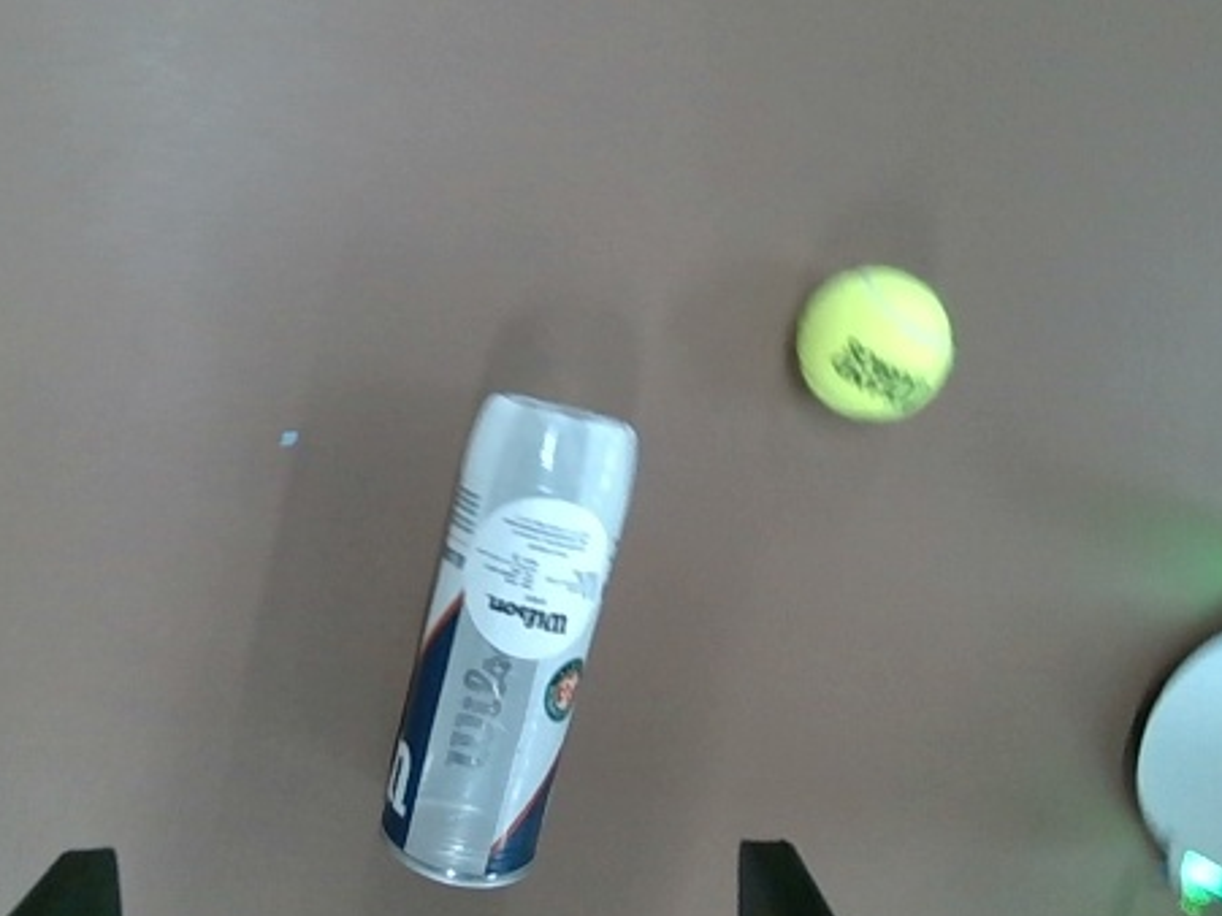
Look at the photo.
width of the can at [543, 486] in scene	2.9 inches
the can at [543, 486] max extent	8.5 inches
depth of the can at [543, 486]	17.4 inches
